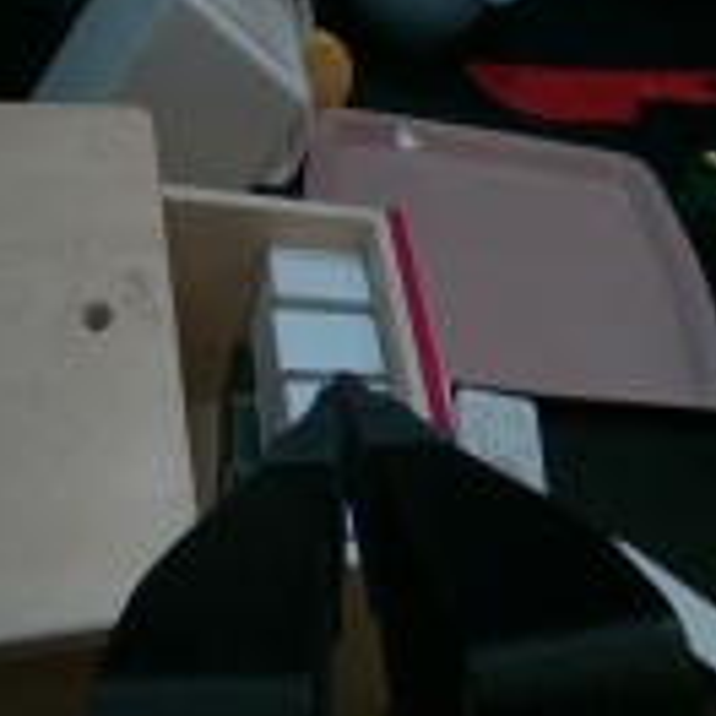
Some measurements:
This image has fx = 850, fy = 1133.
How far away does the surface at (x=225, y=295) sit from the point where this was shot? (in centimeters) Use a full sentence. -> The surface at (x=225, y=295) lies at roughly 33.4 cm from the camera.
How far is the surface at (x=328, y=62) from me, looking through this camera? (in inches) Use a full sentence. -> In camera coordinates, the surface at (x=328, y=62) has a depth of 19.3 in.
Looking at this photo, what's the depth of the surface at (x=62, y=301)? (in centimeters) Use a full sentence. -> The surface at (x=62, y=301) is at a depth of 25.0 cm.
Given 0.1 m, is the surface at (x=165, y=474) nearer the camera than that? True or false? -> False.
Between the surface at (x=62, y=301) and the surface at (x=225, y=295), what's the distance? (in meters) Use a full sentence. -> As the crow flies, the surface at (x=62, y=301) to the surface at (x=225, y=295) is 0.092 m.
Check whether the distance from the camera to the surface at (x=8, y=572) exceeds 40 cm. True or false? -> False.
